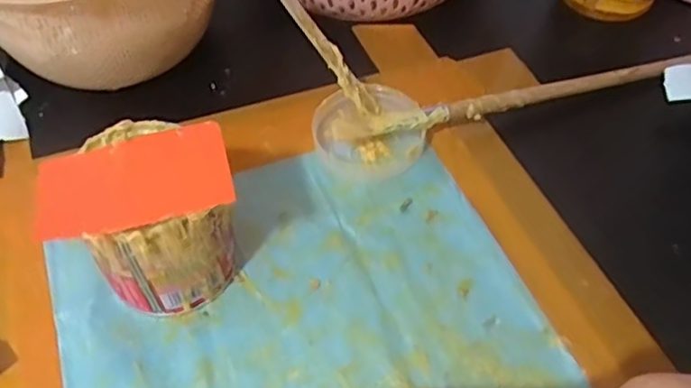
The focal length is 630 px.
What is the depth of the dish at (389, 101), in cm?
36.6
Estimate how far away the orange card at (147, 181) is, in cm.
26.6
